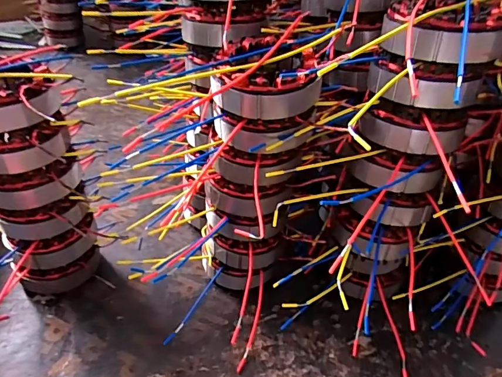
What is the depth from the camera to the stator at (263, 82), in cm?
33.0
